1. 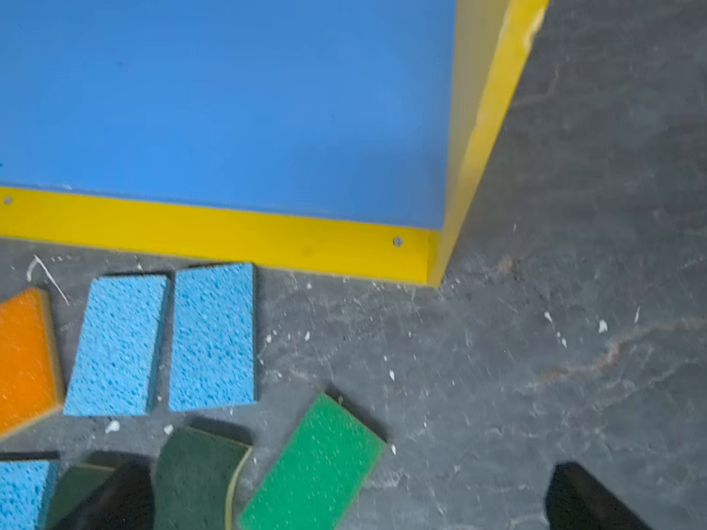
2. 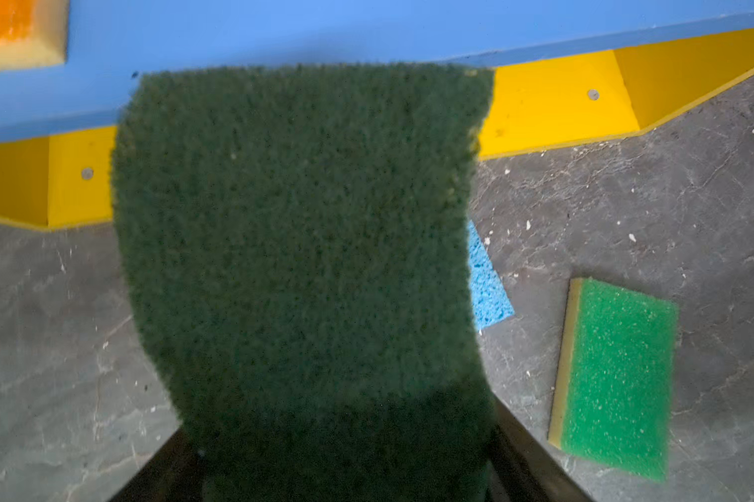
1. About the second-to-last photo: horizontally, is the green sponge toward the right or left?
left
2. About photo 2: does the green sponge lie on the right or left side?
right
